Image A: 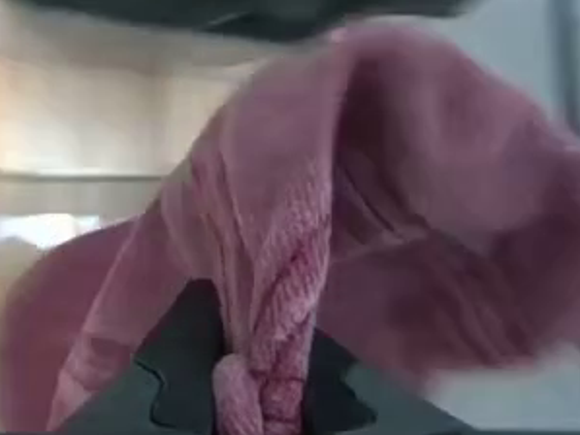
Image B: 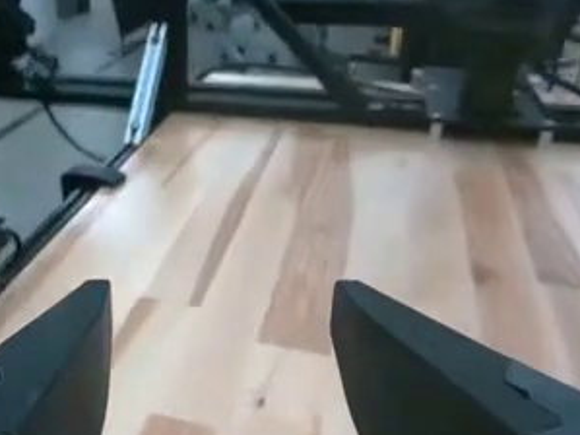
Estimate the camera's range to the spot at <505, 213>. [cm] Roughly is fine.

57 centimeters or so.

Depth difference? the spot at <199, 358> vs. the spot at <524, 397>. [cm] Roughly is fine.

Something like 31 centimeters.

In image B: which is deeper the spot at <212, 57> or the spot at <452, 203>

Farther: the spot at <212, 57>

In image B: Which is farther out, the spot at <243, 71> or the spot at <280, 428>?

The spot at <243, 71> is the farther one.

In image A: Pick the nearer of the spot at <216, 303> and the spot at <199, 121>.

The spot at <216, 303> is closer.

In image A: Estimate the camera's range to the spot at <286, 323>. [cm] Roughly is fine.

Somewhere near 8 centimeters.

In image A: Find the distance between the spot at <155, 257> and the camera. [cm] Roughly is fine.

That's 12 centimeters.

